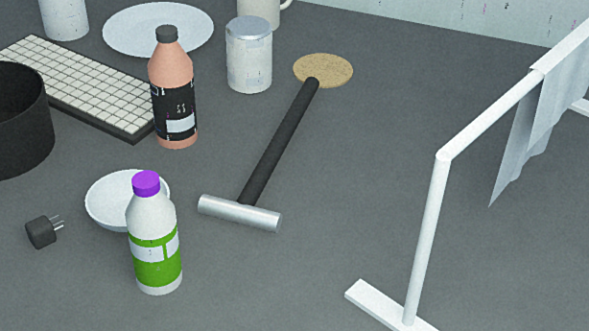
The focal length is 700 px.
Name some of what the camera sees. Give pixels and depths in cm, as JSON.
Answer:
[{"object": "coaster", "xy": [323, 69], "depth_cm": 121.8}, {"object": "can", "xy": [248, 54], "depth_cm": 110.6}]

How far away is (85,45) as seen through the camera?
49.67 inches

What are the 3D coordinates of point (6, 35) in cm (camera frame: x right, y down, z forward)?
(-52.7, -23.8, 128.1)

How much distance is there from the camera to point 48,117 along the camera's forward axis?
3.330ft

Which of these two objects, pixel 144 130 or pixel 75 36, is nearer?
pixel 144 130

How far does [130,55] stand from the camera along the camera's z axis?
121.4 cm

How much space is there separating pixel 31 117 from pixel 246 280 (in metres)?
0.380

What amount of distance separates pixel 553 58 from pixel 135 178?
471 mm

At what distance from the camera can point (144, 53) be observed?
4.019 feet

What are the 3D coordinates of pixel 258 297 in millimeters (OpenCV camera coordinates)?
(-43, 159, 843)

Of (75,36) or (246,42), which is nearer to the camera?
(246,42)

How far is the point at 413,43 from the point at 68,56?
0.618 m

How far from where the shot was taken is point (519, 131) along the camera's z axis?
2.748 feet

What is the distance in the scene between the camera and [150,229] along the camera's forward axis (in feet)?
2.519

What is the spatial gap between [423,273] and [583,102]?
573 mm

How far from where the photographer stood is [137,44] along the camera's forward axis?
4.139 ft

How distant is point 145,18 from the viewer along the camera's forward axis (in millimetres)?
1330
